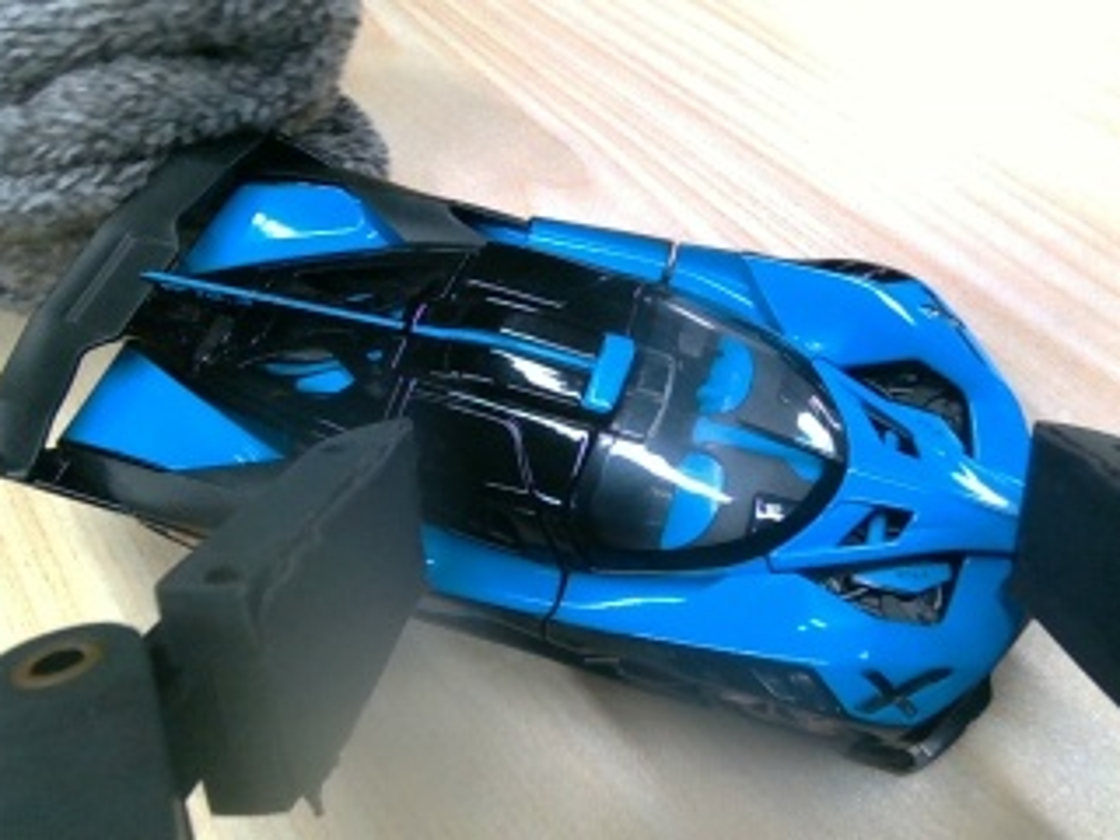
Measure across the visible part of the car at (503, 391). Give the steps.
Real size ~ 13.8 cm
Endpoints: (85, 254), (1010, 557)
Size in the image = sqrt((1010 - 85)**2 + (557 - 254)**2) = 973 px
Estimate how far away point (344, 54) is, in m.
0.13
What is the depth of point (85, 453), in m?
0.10
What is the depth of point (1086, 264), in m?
0.14
